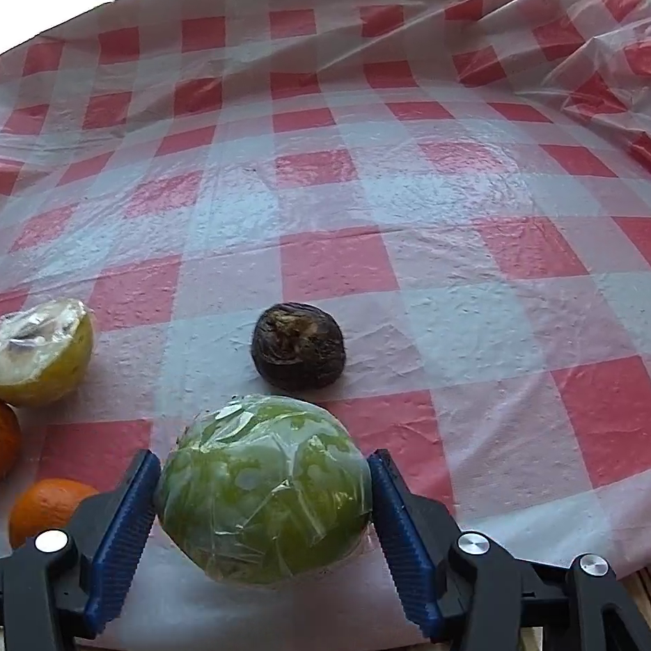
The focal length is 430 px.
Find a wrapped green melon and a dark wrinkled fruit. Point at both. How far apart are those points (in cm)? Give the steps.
Wrapped green melon: at (264, 488), depth ≈ 8.9 cm
Dark wrinkled fruit: at (299, 356), depth ≈ 15.9 cm
Difference across the image ≈ 3.1 cm
Depth difference = 15.9 − 8.9 = 7.0 cm
Distance = √(difference across the image² + depth difference²) = √(3.1² + 7.0²) = 7.7 cm
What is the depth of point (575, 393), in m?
0.141
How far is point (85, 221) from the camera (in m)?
0.303
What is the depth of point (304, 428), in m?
0.101
